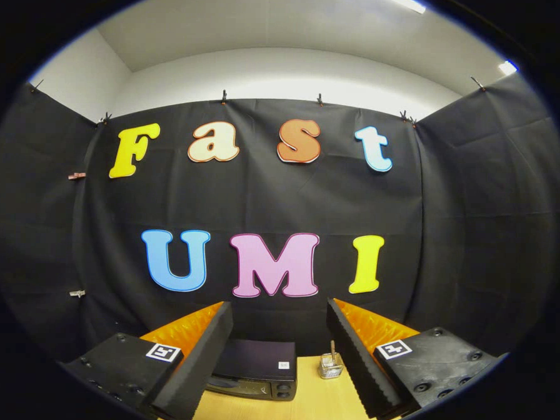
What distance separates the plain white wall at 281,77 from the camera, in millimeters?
991 mm.

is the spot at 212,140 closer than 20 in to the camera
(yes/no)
No.

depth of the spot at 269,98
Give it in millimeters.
951 mm.

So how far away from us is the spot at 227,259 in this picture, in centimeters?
79.8 cm.

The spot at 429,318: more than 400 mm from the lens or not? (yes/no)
Yes.

